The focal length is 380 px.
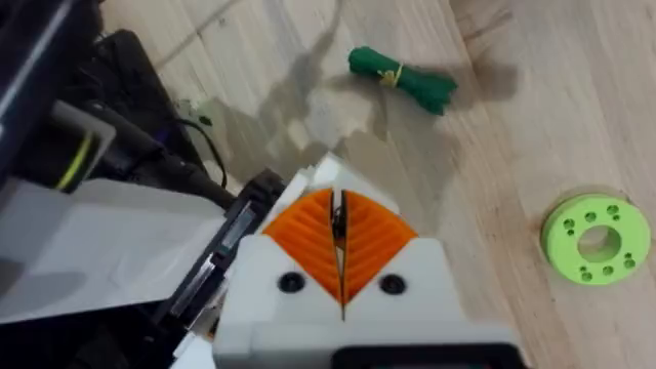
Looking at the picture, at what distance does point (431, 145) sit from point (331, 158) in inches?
7.24

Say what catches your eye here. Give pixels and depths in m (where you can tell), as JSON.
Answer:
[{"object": "table", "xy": [533, 114], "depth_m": 0.347}, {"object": "lime ring", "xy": [595, 238]}, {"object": "vegetable", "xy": [402, 77], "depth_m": 0.334}]

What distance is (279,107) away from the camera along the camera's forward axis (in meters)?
0.377

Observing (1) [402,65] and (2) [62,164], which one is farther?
(1) [402,65]

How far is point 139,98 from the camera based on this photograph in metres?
0.380

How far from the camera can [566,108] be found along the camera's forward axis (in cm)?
34.3

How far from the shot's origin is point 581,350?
39.9 centimetres

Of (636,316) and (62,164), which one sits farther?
(636,316)

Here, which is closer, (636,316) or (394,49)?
(394,49)

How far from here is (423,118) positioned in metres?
0.361

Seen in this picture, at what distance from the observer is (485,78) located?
1.133 feet

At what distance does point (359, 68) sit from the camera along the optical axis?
336mm

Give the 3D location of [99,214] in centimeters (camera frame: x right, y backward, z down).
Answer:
(-9.0, -14.5, 1.4)

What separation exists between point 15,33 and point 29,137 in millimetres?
27

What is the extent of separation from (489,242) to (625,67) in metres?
0.198

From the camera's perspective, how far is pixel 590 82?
0.335 meters

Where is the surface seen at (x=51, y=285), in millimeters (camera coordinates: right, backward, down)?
(-111, -148, 42)

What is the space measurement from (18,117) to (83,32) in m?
0.026
